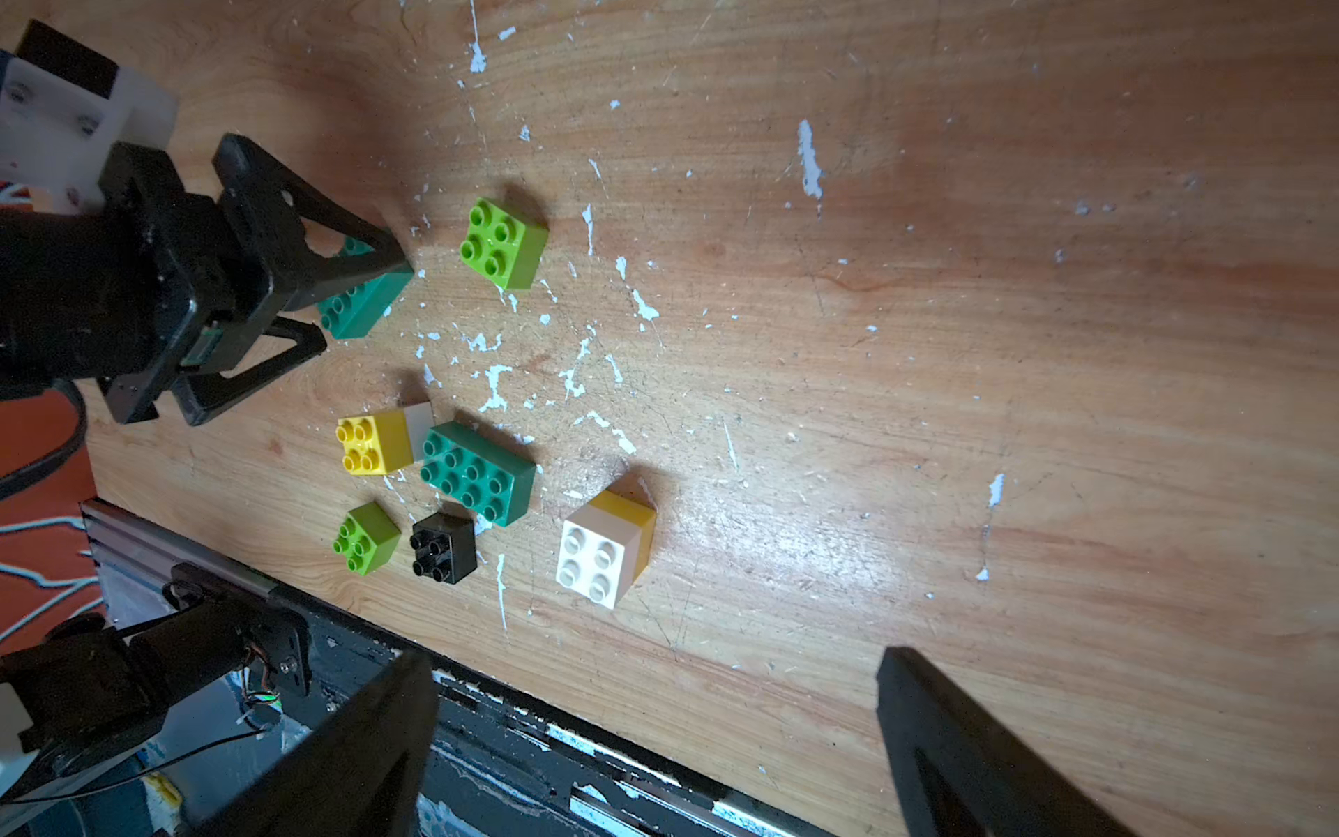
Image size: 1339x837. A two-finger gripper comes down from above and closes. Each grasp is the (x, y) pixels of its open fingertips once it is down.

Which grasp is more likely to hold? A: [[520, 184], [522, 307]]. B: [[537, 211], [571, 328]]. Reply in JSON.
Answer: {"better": "A", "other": "slips"}

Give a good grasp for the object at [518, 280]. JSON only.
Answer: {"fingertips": [[508, 184], [512, 306]]}

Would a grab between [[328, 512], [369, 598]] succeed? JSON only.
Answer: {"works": false, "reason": "misses"}

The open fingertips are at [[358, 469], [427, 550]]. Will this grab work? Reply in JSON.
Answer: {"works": false, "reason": "misses"}

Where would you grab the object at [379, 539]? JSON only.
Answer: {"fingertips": [[349, 493], [395, 581]]}

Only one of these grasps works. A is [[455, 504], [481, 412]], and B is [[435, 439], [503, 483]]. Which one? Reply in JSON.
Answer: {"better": "A", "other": "finger_hits_object"}

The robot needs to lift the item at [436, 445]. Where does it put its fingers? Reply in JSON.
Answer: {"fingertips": [[501, 545], [538, 430]]}

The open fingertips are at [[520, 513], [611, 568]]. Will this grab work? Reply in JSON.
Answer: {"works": false, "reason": "finger_hits_object"}

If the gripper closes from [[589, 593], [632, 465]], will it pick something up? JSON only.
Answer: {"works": true}

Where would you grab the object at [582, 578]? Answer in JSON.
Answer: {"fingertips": [[554, 498], [687, 576]]}

